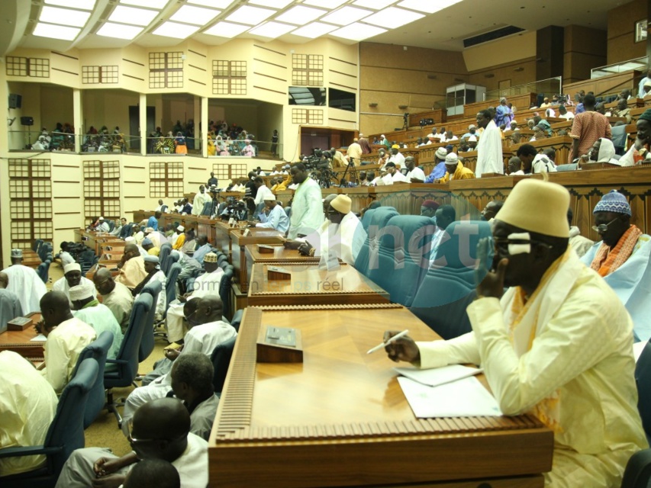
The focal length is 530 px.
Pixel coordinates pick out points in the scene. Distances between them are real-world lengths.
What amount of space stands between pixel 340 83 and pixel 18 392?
21270mm

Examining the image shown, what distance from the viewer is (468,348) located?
179cm

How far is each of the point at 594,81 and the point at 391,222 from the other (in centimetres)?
1506

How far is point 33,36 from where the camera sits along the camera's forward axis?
54.4 ft

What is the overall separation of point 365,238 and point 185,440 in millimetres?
2857

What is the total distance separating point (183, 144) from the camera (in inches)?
780

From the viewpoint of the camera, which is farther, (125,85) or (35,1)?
(125,85)

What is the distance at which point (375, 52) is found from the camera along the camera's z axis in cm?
2330

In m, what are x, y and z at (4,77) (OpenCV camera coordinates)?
(-10.59, -5.50, 17.40)

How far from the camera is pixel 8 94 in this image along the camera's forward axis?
17491mm

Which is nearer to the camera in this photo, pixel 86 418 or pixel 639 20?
pixel 86 418

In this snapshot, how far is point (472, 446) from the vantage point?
50.2 inches

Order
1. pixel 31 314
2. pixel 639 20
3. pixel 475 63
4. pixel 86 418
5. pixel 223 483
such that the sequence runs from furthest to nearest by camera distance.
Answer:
pixel 475 63
pixel 639 20
pixel 31 314
pixel 86 418
pixel 223 483

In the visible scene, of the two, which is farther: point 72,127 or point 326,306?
point 72,127

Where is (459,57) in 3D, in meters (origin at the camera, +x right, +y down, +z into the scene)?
(6.33, -8.84, 24.87)

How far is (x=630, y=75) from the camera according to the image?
15.1m

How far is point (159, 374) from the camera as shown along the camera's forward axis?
392cm

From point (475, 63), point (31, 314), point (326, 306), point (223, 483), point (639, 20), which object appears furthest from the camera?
point (475, 63)

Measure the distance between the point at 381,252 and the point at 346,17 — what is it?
1730cm

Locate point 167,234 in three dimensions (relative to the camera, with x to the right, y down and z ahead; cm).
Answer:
(-360, -22, 1201)

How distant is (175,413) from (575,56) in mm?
22279

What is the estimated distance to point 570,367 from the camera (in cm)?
139

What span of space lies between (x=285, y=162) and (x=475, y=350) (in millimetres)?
18313
